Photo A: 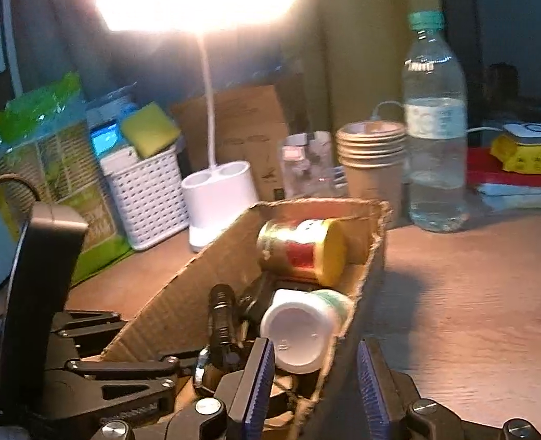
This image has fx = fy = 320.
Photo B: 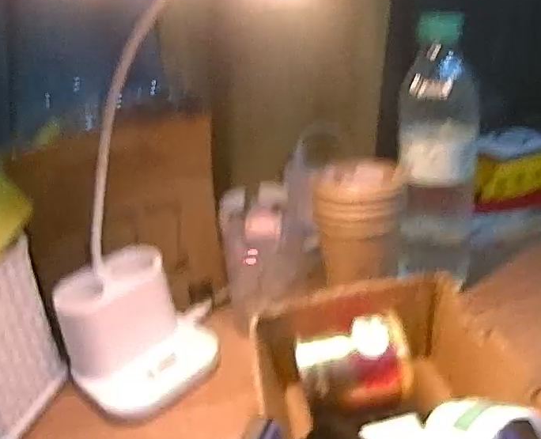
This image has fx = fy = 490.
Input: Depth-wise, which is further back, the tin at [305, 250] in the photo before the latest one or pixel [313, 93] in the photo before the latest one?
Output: pixel [313, 93] in the photo before the latest one
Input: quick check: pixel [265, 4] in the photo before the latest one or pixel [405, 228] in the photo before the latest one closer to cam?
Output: Pixel [265, 4] in the photo before the latest one is closer.
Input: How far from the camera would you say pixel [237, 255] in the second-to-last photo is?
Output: I'd estimate 28.7cm.
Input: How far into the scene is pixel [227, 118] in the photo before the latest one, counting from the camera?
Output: That's 40.2cm.
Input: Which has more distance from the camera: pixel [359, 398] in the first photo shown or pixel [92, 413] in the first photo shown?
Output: Pixel [359, 398] in the first photo shown sits farther back.
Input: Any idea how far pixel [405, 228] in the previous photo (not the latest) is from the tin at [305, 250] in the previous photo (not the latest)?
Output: Just about 15.8cm.
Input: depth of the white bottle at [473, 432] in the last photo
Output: Roughly 18.0cm from the viewpoint.
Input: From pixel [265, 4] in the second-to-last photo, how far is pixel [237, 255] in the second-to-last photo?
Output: Looks like 22.6cm.
